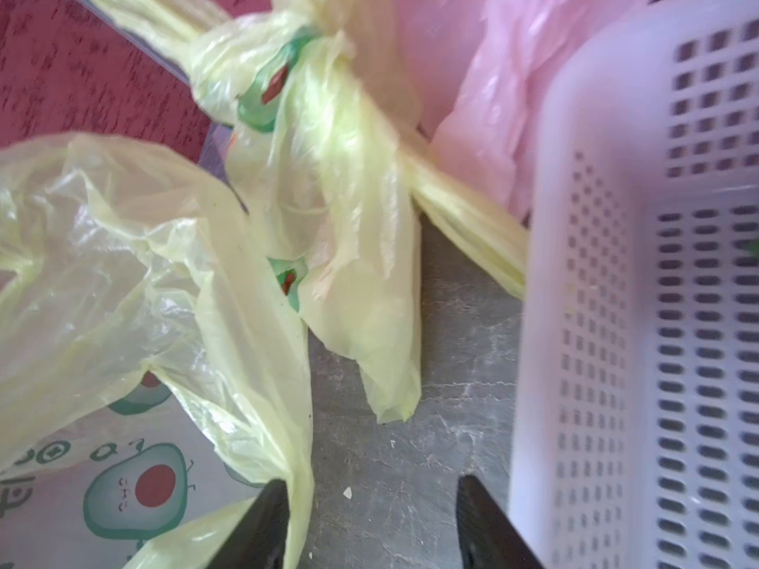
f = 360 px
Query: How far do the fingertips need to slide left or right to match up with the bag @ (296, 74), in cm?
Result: Left 3.2 cm
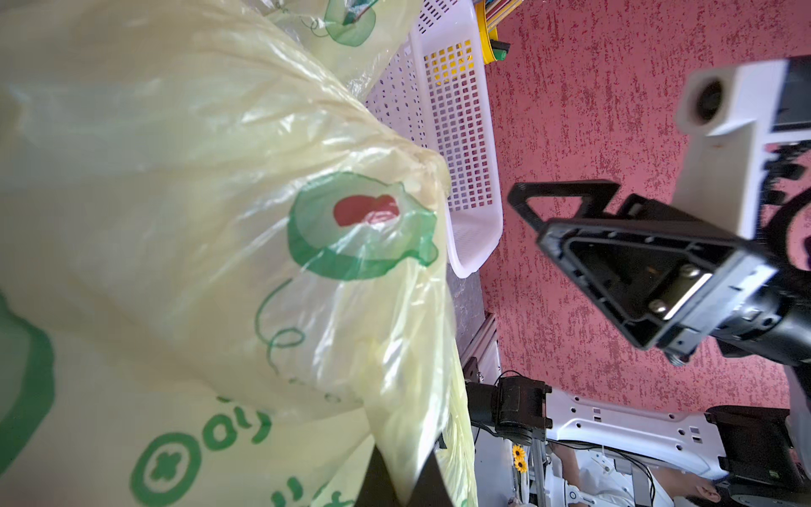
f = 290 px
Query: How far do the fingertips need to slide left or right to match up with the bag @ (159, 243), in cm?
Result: Left 4.9 cm
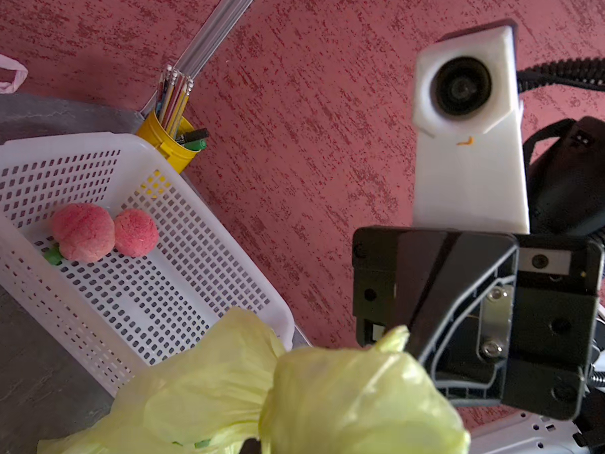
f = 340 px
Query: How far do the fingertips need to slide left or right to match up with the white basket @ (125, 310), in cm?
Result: Left 20.8 cm
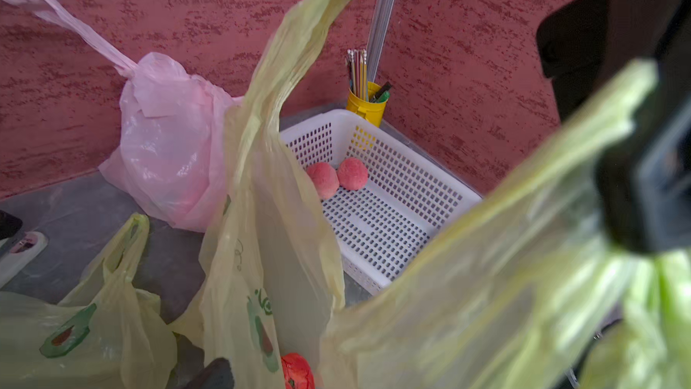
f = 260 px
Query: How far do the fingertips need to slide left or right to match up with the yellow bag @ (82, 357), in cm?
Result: Left 28.5 cm
